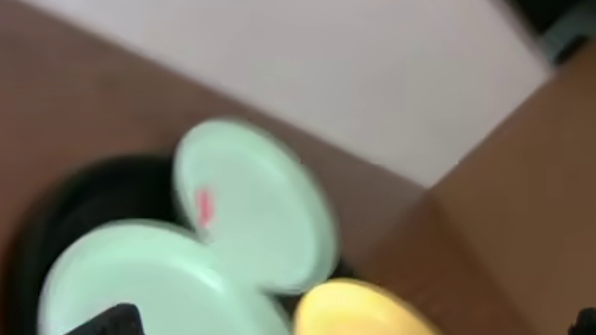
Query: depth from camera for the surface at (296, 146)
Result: 77.2 cm or so.
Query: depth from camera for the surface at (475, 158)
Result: 107.5 cm or so.
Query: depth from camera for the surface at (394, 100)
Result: 90.6 cm or so.
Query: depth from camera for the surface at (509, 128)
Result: 104.3 cm or so.
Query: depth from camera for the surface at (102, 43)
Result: 60.5 cm or so.
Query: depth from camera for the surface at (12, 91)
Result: 44.3 cm or so.
